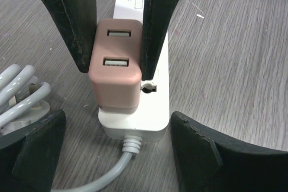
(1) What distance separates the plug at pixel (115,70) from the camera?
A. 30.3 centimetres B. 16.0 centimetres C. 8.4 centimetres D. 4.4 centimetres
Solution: C. 8.4 centimetres
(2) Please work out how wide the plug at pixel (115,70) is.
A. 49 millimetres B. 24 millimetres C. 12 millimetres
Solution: B. 24 millimetres
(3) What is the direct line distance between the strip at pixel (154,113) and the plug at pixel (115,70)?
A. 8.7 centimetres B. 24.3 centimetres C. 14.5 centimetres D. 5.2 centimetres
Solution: D. 5.2 centimetres
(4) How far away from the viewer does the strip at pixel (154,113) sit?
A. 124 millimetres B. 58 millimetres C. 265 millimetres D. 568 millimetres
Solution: A. 124 millimetres
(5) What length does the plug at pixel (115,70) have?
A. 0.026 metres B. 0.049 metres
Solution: B. 0.049 metres
